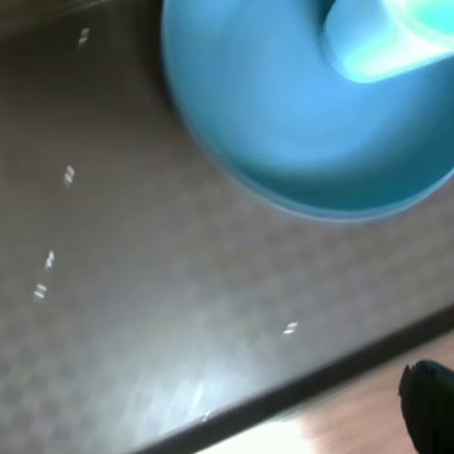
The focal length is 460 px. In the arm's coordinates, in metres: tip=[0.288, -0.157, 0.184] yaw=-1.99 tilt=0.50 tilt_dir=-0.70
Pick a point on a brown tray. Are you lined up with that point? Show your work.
Brown tray: at (146, 309)
Going straight down, the gripper lands at: (134, 286)
Offset right in the picture ≈ 0.008 m
Offset up in the picture ≈ -0.015 m
Picture right, in the arm's axes = (cos(yaw), sin(yaw)) = (cos(-1.99), sin(-1.99)) = (-0.407, -0.913)
Picture up, in the arm's axes = (-sin(yaw), cos(yaw)) = (0.913, -0.407)
Move = offset right × picture right + offset up × picture up = 0.008 × (-0.407, -0.913) + (-0.015) × (0.913, -0.407) = (-0.017, -0.001) m
Target = tip + move = (0.288, -0.157) + (-0.017, -0.001) = (0.271, -0.158) m
Length of the move = √((-0.017)² + (-0.001)²) = 0.017 m
Lined up (within 0.02 m)? 0.017 < 0.02, so yes
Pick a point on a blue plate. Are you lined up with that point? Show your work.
Blue plate: at (343, 148)
Going straight down, the gripper lands at: (134, 286)
Offset right in the picture ≈ 0.137 m
Offset up in the picture ≈ 0.092 m
Picture right, in the arm's axes = (cos(yaw), sin(yaw)) = (cos(-1.99), sin(-1.99)) = (-0.407, -0.913)
Picture up, in the arm's axes = (-sin(yaw), cos(yaw)) = (0.913, -0.407)
Move = offset right × picture right + offset up × picture up = 0.137 × (-0.407, -0.913) + 0.092 × (0.913, -0.407) = (0.028, -0.163) m
Target = tip + move = (0.288, -0.157) + (0.028, -0.163) = (0.316, -0.320) m
Length of the move = √(0.028² + (-0.163)²) = 0.165 m
Lined up (within 0.02 m)? 0.165 ≥ 0.02, so no
